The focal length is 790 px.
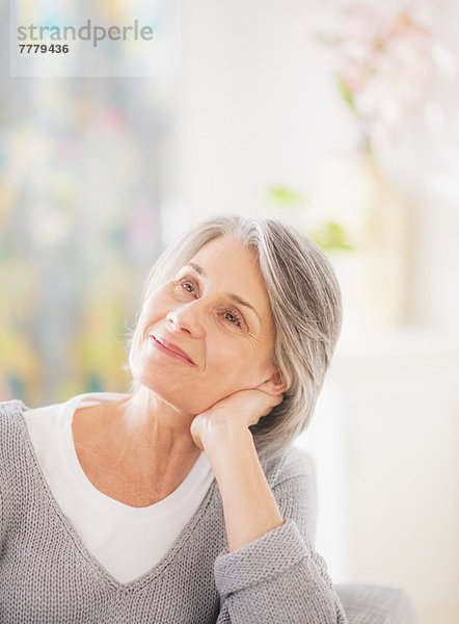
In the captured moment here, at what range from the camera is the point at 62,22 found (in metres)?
2.76

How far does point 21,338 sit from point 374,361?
4.22ft

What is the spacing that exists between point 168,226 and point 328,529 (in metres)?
1.28

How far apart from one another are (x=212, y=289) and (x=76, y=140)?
5.46 ft

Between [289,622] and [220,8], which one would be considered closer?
[289,622]

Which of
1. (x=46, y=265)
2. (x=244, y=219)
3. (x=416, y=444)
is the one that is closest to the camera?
(x=244, y=219)

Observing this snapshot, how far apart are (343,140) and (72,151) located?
3.29 ft

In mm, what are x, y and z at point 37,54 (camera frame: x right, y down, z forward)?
(-672, -902, 2762)

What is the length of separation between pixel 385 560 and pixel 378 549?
0.14ft

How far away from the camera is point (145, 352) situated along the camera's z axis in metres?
1.36

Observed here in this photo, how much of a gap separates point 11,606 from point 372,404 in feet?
4.49

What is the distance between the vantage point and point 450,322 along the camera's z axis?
8.98ft

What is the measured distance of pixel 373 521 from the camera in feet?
7.75

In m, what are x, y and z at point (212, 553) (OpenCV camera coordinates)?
(-0.03, 0.44, 1.42)

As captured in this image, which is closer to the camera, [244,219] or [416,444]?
[244,219]

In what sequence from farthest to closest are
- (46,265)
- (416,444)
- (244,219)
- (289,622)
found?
(46,265) > (416,444) > (244,219) > (289,622)

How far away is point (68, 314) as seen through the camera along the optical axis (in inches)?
114

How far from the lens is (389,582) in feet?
7.75

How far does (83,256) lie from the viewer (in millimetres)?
2914

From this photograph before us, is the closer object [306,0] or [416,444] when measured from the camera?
[416,444]

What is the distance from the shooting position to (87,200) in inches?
114

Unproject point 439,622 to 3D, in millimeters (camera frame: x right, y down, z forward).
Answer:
(652, 961, 2439)

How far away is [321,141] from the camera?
2.99m
